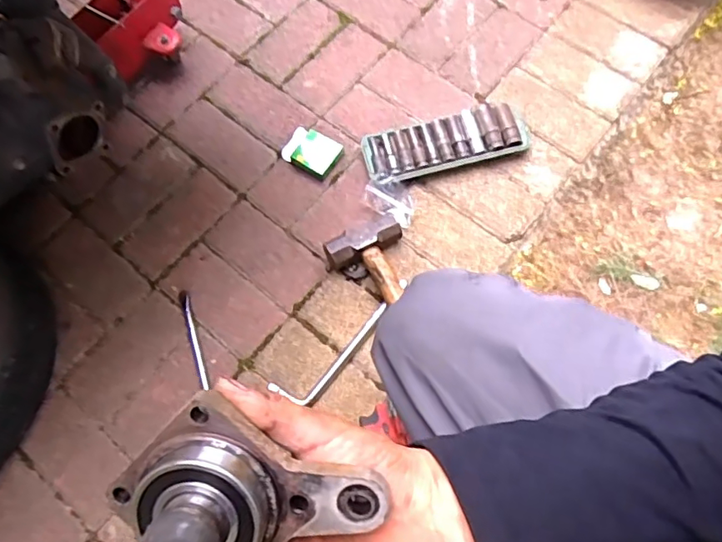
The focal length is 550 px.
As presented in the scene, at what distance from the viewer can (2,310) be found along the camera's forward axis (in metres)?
0.742

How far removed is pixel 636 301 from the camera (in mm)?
826

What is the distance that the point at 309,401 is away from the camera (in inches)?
30.93

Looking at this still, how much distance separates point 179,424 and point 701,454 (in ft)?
0.904

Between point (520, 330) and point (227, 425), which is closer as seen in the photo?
point (227, 425)

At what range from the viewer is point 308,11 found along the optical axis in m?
1.044

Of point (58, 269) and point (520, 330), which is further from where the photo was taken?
point (58, 269)

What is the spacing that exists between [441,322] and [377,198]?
394 mm

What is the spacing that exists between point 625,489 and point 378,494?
0.135m

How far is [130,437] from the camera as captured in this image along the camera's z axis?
30.86 inches

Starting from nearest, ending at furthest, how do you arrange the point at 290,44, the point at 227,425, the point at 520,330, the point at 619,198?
the point at 227,425 → the point at 520,330 → the point at 619,198 → the point at 290,44

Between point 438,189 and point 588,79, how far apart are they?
351 millimetres

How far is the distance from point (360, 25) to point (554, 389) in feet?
2.679

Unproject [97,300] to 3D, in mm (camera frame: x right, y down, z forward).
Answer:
(-412, 46, 860)

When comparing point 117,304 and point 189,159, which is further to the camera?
point 189,159

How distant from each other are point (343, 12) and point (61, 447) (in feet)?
2.857

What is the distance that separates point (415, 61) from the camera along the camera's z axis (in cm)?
100.3

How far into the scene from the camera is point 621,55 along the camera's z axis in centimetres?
98.8

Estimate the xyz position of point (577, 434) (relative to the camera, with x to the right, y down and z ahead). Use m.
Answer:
(0.119, 0.090, 0.303)

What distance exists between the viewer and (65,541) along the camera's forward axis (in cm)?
74.3

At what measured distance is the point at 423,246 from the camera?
0.868 m

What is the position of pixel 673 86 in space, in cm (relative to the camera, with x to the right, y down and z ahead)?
(55.8, -33.0, 98.2)

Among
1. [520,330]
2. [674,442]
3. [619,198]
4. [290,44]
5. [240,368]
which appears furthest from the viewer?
[290,44]
